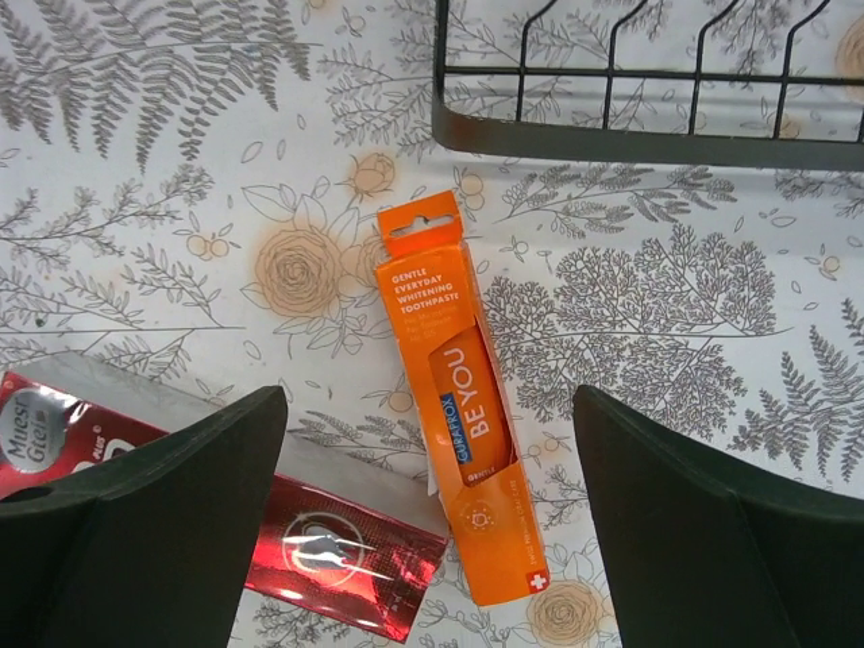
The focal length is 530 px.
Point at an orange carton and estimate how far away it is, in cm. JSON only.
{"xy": [429, 293], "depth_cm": 22.0}
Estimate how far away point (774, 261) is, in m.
0.248
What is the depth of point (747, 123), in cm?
23.8
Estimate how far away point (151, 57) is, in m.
0.232
